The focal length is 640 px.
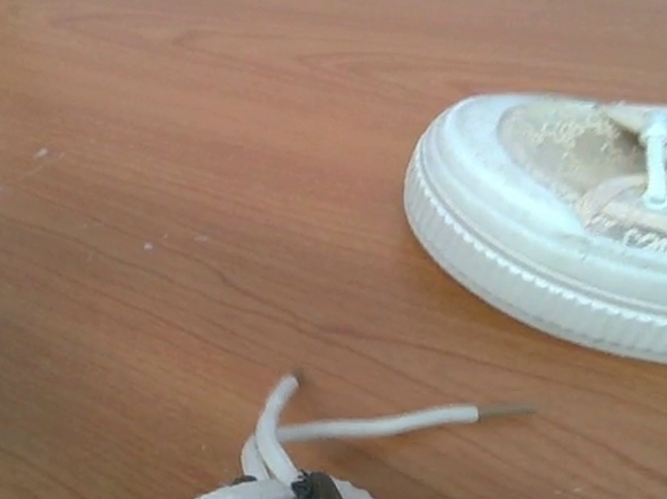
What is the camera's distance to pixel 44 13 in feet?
1.531

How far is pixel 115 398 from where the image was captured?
0.222 meters

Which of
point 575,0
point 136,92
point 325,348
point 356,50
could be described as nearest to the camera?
point 325,348

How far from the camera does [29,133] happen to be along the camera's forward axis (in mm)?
349

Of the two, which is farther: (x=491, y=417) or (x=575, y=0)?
(x=575, y=0)

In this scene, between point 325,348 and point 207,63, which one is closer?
point 325,348

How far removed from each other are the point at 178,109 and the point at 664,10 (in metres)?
0.313

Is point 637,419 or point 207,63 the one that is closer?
point 637,419

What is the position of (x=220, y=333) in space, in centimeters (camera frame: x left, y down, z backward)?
(4.4, 3.3, -24.3)

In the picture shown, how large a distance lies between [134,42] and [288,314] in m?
0.268

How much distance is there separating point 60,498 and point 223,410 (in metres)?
0.060

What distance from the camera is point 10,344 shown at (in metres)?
0.239

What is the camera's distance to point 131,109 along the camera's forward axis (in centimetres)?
36.5

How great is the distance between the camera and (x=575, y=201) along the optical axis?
0.222 meters

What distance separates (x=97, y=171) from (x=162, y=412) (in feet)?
0.511

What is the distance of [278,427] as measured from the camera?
0.213 meters

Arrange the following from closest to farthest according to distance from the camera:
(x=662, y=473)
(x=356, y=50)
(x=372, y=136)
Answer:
(x=662, y=473) → (x=372, y=136) → (x=356, y=50)

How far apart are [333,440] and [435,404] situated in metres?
0.038

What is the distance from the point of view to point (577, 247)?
217 mm

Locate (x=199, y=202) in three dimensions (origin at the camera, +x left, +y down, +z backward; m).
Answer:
(0.064, -0.022, -0.300)

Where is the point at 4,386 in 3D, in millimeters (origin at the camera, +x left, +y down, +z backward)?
(124, 52, -225)

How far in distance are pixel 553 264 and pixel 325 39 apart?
0.833 ft

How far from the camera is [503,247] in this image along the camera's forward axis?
228mm
